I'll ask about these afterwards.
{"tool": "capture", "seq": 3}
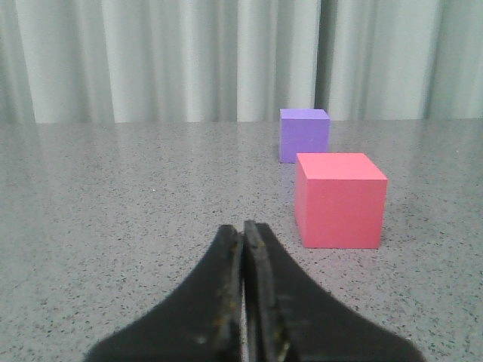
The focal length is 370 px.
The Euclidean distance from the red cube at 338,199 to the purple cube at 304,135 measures 20.0 cm.
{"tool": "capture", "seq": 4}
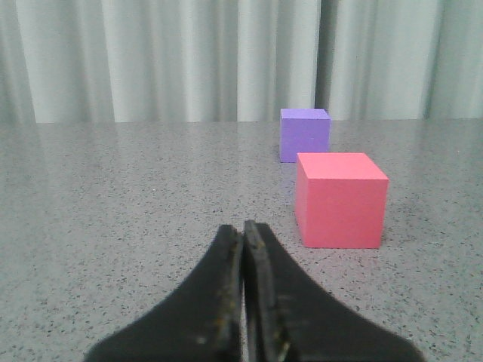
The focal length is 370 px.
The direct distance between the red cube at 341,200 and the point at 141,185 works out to 23.0 cm.
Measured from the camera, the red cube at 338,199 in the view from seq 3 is 28.2 cm away.
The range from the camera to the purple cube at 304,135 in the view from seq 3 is 47.2 cm.
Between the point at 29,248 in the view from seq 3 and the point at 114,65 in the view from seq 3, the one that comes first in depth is the point at 29,248 in the view from seq 3.
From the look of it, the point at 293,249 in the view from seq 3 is 29.6 cm from the camera.
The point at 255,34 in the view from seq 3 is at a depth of 65.7 cm.
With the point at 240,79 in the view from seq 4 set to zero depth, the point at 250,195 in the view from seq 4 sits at -29.4 cm.
